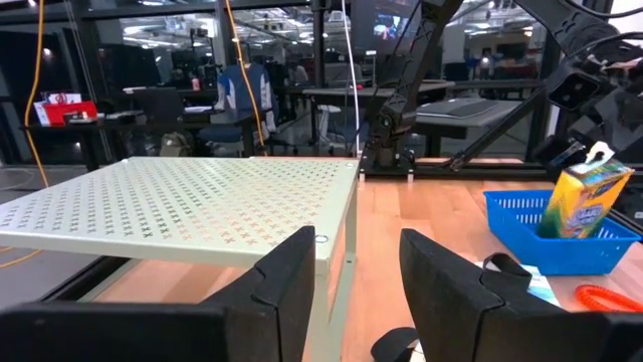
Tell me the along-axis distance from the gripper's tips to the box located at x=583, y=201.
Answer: 9.0 inches
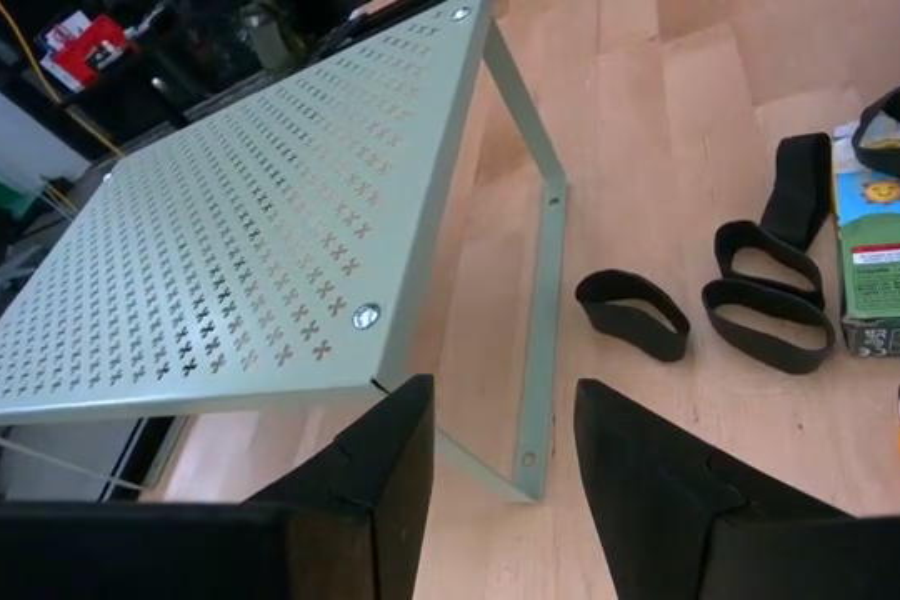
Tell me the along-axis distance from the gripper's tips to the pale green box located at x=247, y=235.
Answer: 5.3 inches
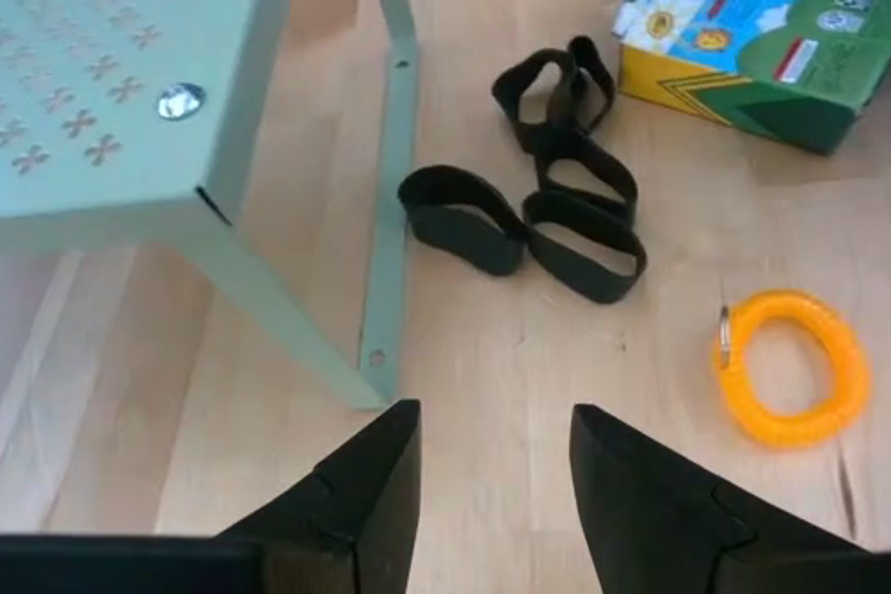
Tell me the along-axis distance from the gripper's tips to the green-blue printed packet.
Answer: 7.2 inches
